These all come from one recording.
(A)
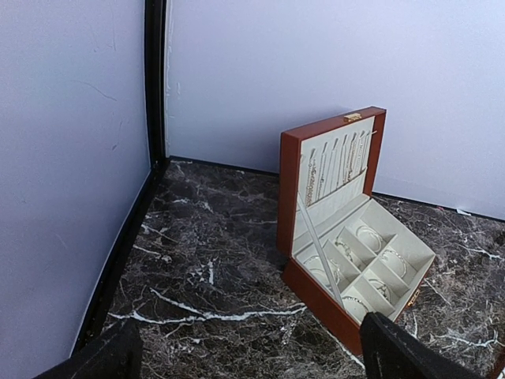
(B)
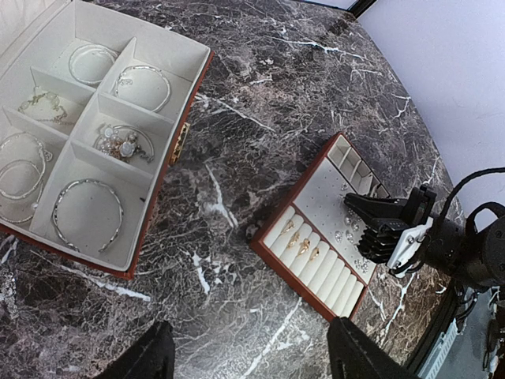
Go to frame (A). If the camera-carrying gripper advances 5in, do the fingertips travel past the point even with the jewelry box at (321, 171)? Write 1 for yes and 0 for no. 0
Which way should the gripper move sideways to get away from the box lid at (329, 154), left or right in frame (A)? Left.
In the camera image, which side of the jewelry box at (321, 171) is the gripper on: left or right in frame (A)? Left.
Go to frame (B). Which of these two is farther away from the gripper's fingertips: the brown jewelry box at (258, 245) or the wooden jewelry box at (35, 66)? The wooden jewelry box.
